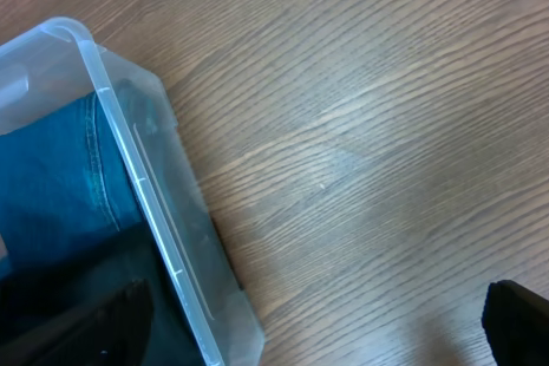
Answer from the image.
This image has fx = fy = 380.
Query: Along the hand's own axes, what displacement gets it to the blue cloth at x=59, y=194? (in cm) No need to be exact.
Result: 26 cm left / 12 cm down / 26 cm forward
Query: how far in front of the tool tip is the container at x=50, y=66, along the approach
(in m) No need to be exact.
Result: Roughly 0.29 m
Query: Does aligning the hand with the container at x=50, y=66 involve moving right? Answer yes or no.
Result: No
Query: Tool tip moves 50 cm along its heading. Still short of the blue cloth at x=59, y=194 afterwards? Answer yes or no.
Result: No
